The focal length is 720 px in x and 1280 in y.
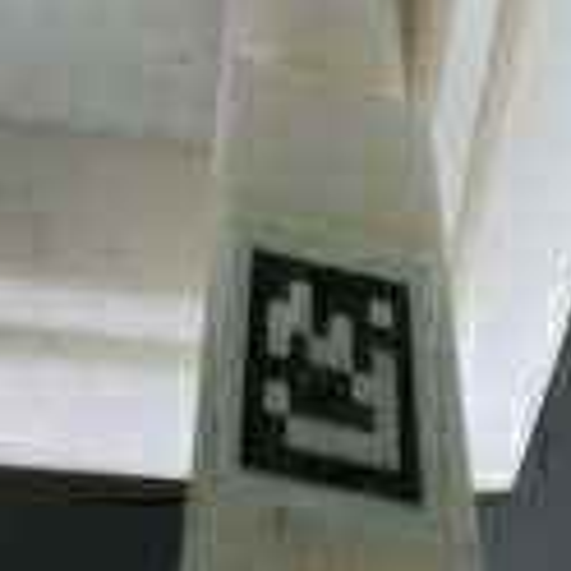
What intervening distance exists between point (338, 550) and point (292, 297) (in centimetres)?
2.1

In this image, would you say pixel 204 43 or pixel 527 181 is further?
pixel 204 43

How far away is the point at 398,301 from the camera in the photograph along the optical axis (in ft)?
0.297

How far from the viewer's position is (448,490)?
79 mm

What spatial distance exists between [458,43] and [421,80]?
0.016 metres

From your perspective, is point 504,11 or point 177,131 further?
point 177,131

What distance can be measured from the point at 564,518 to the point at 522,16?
0.125 metres

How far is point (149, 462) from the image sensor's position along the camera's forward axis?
15.1cm

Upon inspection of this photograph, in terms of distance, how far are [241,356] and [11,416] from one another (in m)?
0.080

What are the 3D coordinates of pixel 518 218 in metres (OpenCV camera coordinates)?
(0.040, -0.006, 0.125)

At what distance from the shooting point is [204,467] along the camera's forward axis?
76 mm

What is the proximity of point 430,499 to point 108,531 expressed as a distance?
155mm

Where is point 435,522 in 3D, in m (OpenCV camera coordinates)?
(0.016, 0.014, 0.077)

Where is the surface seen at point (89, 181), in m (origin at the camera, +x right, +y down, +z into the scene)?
(-0.039, -0.011, 0.145)

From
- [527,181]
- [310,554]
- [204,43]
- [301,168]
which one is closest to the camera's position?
[310,554]

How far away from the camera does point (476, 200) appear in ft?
0.407

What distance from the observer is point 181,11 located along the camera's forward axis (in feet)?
0.459

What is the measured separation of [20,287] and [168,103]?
35 millimetres

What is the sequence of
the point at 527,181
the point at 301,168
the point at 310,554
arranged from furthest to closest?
the point at 527,181 > the point at 301,168 > the point at 310,554

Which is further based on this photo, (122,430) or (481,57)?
(122,430)

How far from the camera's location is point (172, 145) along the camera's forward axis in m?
0.151

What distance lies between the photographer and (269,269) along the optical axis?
3.54 inches

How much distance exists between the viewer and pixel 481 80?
0.376 ft
